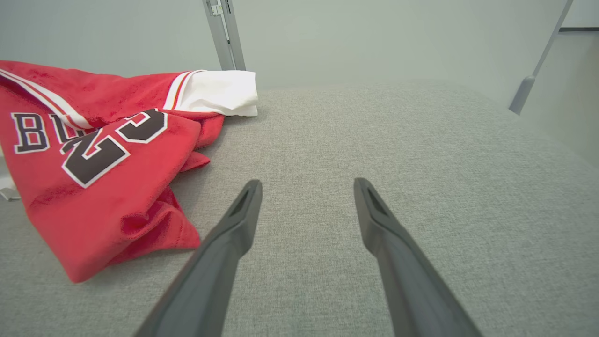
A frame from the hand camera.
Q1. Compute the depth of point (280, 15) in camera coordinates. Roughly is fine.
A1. Roughly 25 in

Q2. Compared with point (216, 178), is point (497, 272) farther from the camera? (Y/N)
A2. N

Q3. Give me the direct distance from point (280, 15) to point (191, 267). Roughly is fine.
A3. Roughly 29 in

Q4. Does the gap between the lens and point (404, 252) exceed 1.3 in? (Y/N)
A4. Y

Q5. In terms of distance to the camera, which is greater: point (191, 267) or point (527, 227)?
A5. Point (527, 227)

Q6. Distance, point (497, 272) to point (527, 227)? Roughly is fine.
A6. Roughly 2 in

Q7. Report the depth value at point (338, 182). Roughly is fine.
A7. Roughly 9 in

